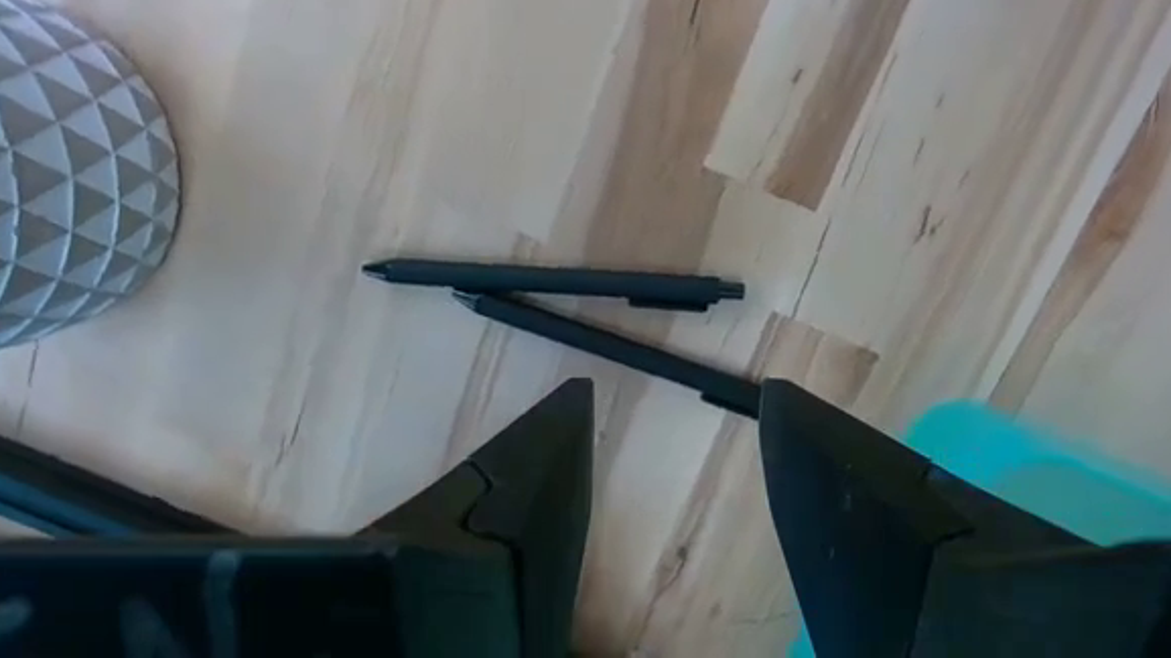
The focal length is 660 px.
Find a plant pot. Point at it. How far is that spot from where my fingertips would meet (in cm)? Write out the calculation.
Where the fingertips would meet: at (688, 413), depth ≈ 11.0 cm
Plant pot: at (57, 151), depth ≈ 20.4 cm
Forward = object depth - fingertip depth = 20.4 - 11.0 = 9.4 cm
Right of the fingertips ≈ -18.9 cm
Down from the fingertips ≈ -6.5 cm
Total distance = √(forward² + right² + down²) = √(9.4² + (-18.9)² + (-6.5)²) = 22.1 cm
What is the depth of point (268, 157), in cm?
25.6
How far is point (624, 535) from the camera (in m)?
0.272
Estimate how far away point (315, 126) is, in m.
0.251
